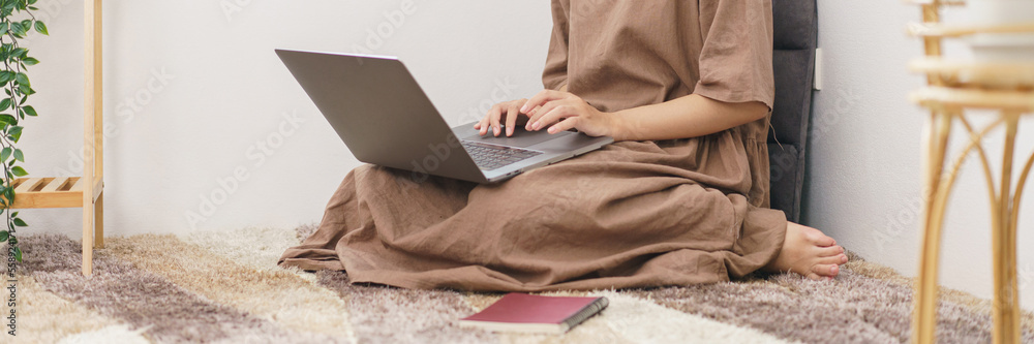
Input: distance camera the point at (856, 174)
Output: 174.0 cm.
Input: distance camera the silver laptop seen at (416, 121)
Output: 140.3 cm.
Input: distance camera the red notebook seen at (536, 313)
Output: 128.9 cm.
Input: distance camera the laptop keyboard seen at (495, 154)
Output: 157.1 cm.
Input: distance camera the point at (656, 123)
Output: 160.3 cm.
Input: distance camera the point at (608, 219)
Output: 148.1 cm.
